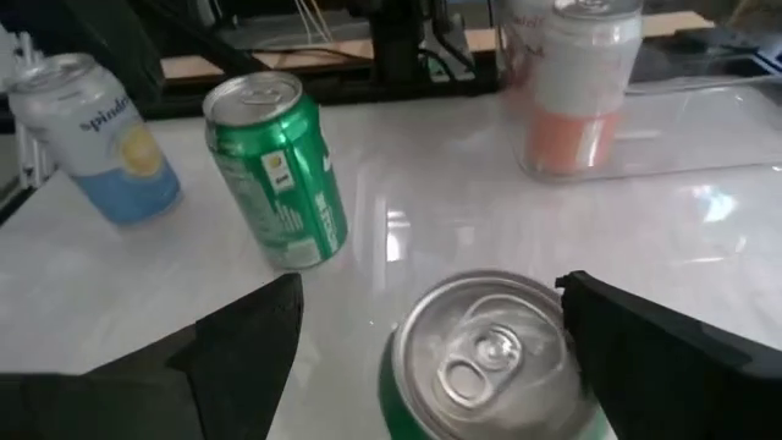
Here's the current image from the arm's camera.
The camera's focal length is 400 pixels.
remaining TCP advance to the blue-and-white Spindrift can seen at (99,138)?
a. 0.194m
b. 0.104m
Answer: a
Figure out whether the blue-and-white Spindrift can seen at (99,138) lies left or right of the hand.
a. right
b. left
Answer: b
